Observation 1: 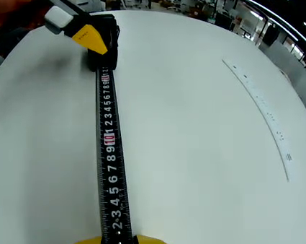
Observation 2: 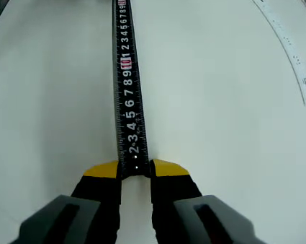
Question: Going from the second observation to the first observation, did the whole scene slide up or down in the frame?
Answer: down

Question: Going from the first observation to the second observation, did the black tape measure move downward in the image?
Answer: no

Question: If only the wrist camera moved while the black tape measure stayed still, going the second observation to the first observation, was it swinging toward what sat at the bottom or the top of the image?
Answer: the top

